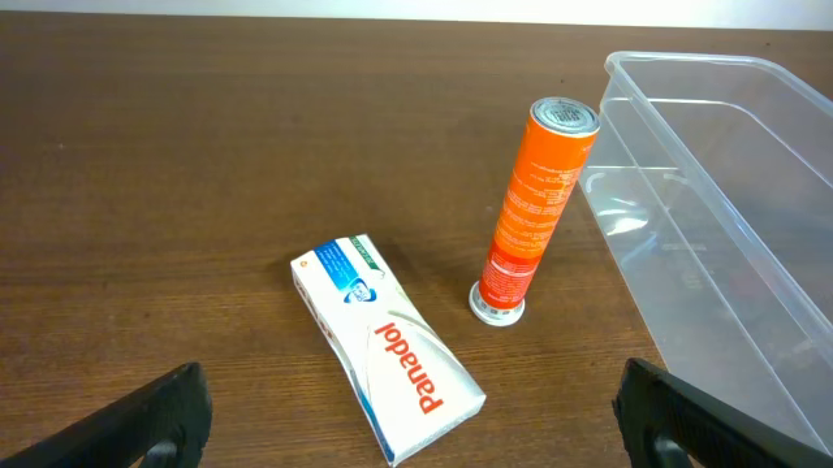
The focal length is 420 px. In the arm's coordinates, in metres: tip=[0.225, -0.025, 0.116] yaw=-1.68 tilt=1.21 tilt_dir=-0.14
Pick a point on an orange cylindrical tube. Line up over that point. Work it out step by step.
Orange cylindrical tube: pixel (562, 122)
Where the gripper would land: below the picture
Gap right in the picture ≈ 0.055 m
Gap up in the picture ≈ 0.101 m
Picture right, in the arm's axes = (cos(yaw), sin(yaw)) = (cos(-1.68), sin(-1.68)) = (-0.109, -0.994)
Picture up, in the arm's axes = (-sin(yaw), cos(yaw)) = (0.994, -0.109)
Move = gap right · picture right + gap up · picture up = 0.055 · (-0.109, -0.994) + 0.101 · (0.994, -0.109) = (0.094, -0.066) m
Target = tip + move = (0.225, -0.025) + (0.094, -0.066) = (0.319, -0.091) m
Length of the move = √(0.094² + (-0.066)²) = 0.115 m
Lined up before the move (within 0.02 m)? 0.115 ≥ 0.02, so no
